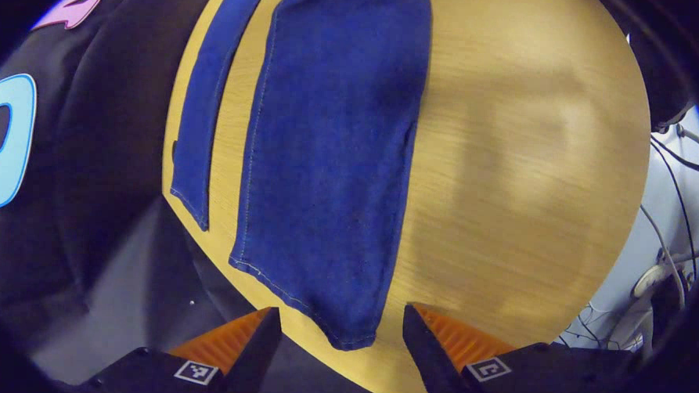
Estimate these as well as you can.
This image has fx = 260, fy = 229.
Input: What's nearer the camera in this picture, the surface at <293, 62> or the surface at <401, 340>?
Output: the surface at <401, 340>
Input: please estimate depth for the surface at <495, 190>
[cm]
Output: 11.1 centimeters
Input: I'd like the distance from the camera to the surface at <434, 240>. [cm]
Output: 13.4 centimeters
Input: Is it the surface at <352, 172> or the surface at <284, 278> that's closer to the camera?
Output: the surface at <352, 172>
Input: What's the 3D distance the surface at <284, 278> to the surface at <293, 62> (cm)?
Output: 22.6 centimeters
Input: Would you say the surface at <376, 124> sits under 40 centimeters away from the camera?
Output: yes
